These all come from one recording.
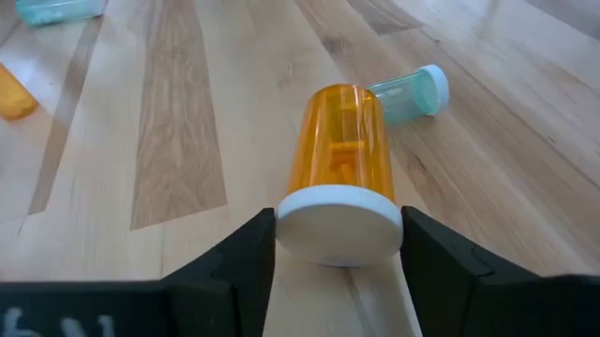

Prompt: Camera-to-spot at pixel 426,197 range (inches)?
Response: Approx. 5.5 inches.

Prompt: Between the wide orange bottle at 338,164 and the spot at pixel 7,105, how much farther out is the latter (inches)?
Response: Approx. 3.6 inches.

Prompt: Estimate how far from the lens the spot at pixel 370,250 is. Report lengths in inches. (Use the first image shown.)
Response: Approx. 4.2 inches.

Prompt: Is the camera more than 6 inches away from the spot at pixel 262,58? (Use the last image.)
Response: Yes.

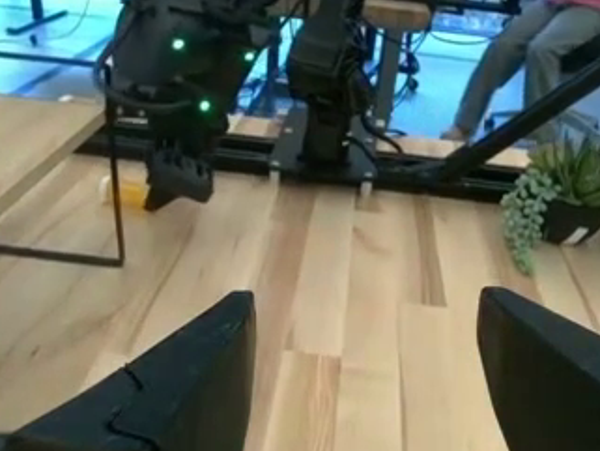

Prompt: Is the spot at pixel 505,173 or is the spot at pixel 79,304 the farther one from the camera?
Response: The spot at pixel 505,173.

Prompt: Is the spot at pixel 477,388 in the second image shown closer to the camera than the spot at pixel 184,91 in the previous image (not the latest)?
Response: No.

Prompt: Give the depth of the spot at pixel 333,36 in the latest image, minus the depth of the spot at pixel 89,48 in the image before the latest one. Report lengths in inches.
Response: 14.7 inches.

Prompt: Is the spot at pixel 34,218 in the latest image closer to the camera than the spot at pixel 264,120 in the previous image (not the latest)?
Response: No.

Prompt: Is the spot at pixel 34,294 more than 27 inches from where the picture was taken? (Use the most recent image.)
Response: No.

